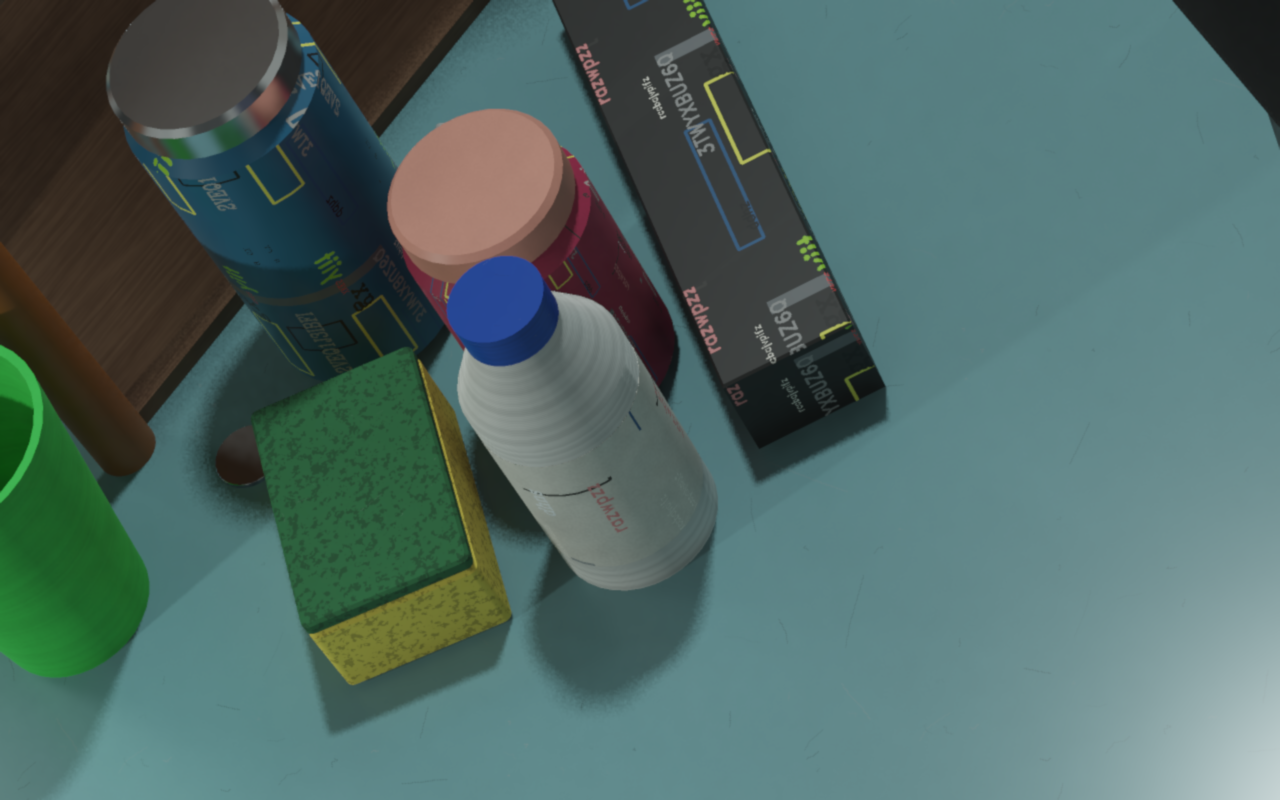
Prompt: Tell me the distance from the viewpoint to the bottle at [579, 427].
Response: 1.29 m

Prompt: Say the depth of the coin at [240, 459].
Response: 1.44 m

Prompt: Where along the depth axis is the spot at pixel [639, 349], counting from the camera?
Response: 1.38 m

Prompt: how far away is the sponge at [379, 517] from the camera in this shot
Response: 1.36 m

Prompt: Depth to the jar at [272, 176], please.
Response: 1.35 m

